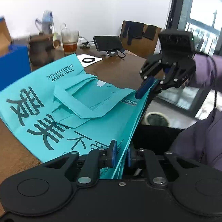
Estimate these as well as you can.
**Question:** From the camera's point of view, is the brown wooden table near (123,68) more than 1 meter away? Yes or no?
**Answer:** No.

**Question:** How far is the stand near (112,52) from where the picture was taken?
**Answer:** About 0.563 meters.

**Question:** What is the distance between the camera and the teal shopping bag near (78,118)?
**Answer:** About 0.228 meters.

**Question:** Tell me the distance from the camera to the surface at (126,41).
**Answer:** About 1.160 meters.

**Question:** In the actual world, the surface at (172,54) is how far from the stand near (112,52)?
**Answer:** About 0.400 meters.

